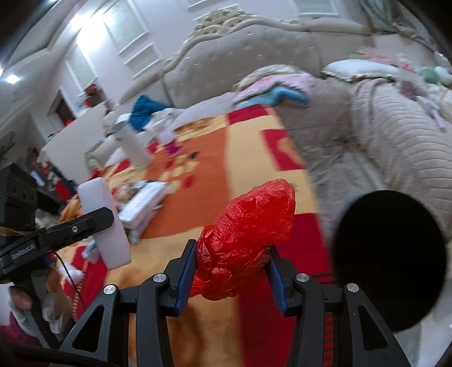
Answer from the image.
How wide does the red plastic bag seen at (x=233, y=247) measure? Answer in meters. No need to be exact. Roughly 0.04 meters
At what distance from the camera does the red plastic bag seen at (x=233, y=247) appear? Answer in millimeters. Roughly 97 millimeters
